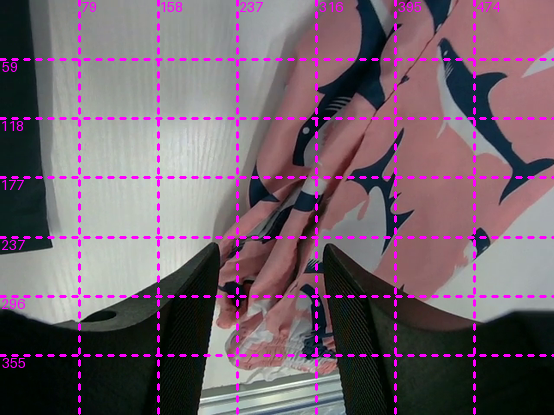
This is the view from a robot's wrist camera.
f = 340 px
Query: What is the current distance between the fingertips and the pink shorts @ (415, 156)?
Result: It's 6.0 in.
